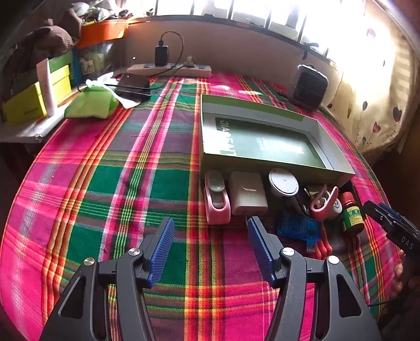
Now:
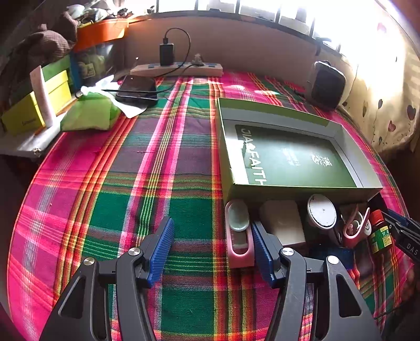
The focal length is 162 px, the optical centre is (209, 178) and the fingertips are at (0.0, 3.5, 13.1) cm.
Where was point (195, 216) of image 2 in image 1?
[175, 182]
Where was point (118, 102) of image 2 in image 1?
[117, 95]
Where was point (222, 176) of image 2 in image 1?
[199, 154]
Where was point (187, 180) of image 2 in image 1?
[170, 156]
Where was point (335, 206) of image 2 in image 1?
[298, 180]
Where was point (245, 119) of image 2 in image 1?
[225, 113]
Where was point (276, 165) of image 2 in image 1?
[247, 149]
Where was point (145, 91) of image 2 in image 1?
[140, 87]
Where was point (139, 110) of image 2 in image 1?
[135, 103]
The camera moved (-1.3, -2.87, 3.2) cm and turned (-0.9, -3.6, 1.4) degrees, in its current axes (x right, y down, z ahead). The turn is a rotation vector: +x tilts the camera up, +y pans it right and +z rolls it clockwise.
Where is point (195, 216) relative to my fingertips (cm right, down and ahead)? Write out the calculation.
Same point in image 1: (175, 182)
Lens distortion: small
With the camera's turn undone = (175, 182) rotated by (0.9, 3.6, -1.4) degrees = (186, 180)
Parallax in y = 180 − 216 = -36 px
Pixels from centre = 180 − 178 = 2 px
Depth = (focal length × move down − pixels from centre × move ahead) / parallax = (162 × (-2.87) − 2 × 3.2) / (-36) = (-464.94 − 6.4) / (-36) = -471.34 / (-36) = 13.1 cm
Right of the camera = (x − centre x) × depth / focal length = (195 − 209) × 13.1 / 162 = -1.1 cm
Down from the camera = (y − centre y) × depth / focal length = (216 − 178) × 13.1 / 162 = 3.1 cm
Offset = (right, down, depth) − fingertips = (-1.1, 3.1, 13.1) − (0.0, 3.5, 13.1) = (-1.1, -0.4, 0.0) cm
If I closed now, would that point be between the fingertips? yes
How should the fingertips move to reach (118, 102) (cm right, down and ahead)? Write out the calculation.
Same point in image 1: (117, 95)
Lens distortion: too large to triangulate
Depth ≈ 19.9 cm
Right of the camera ≈ -14.0 cm
Down from the camera ≈ -11.7 cm
Offset = (right, down, depth) − fingertips = (-14.0, -11.7, 19.9) − (0.0, 3.5, 13.1) = (-14.0, -15.2, 6.8) cm
If I closed now, would that point be between the fingertips? no
